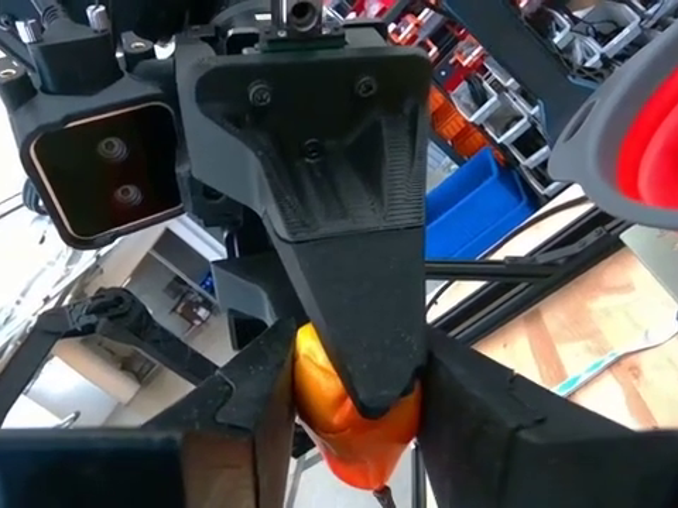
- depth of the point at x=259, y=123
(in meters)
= 0.105
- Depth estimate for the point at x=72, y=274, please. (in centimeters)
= 508.4
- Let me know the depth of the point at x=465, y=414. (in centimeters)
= 7.2
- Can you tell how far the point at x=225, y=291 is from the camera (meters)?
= 0.154
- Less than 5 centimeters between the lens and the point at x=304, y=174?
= no
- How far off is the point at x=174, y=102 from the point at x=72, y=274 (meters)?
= 5.836
